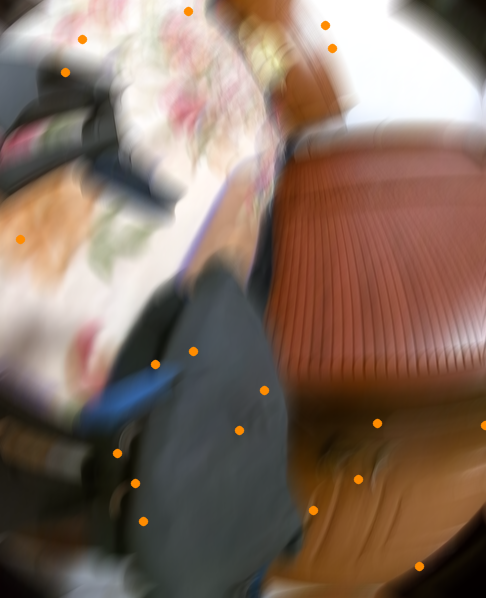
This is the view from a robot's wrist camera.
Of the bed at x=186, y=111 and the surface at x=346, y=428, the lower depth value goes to the bed at x=186, y=111.
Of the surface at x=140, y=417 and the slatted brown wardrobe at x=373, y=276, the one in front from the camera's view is the surface at x=140, y=417.
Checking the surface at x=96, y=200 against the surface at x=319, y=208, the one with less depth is the surface at x=96, y=200.
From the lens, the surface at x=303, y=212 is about 794 mm away.
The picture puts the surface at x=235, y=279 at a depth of 273 mm.
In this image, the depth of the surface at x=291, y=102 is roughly 1140 mm.
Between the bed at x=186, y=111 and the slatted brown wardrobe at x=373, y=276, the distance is 603 mm.
